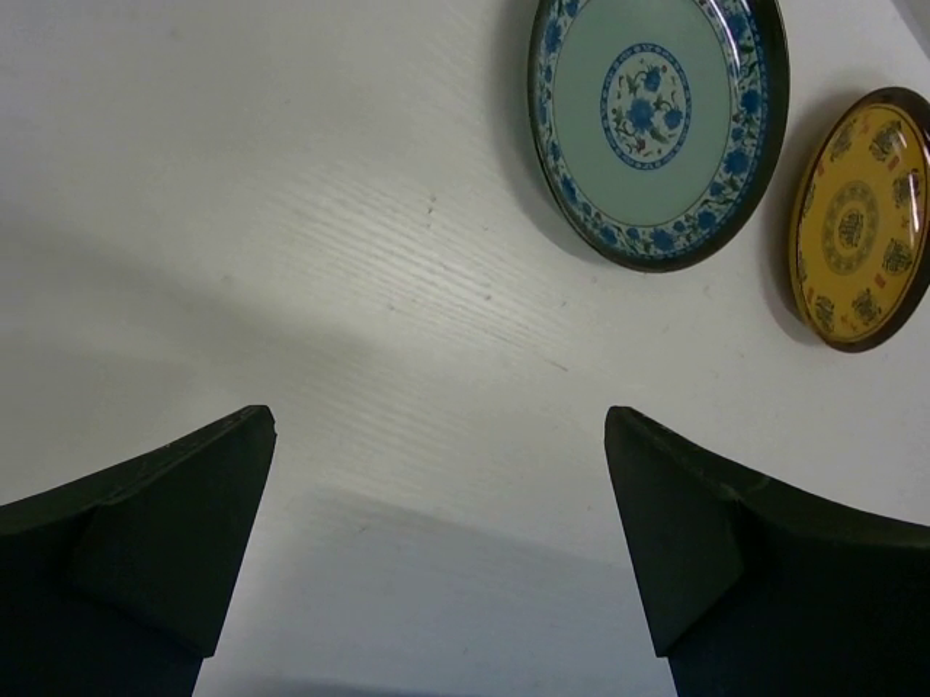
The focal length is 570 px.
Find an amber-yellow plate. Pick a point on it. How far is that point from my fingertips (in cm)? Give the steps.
Where the fingertips would meet: pixel (446, 418), depth ≈ 14.9 cm
Amber-yellow plate: pixel (858, 253), depth ≈ 34.8 cm
Forward = object depth − fingertip depth = 34.8 − 14.9 = 19.9 cm
Right of the fingertips ≈ 24.7 cm
Down from the fingertips ≈ -8.0 cm
Total distance = √(forward² + right² + down²) = √(19.9² + 24.7² + (-8.0)²) = 32.7 cm
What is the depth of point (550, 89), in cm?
22.9
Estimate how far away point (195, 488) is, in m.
0.107
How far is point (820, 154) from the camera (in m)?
0.293
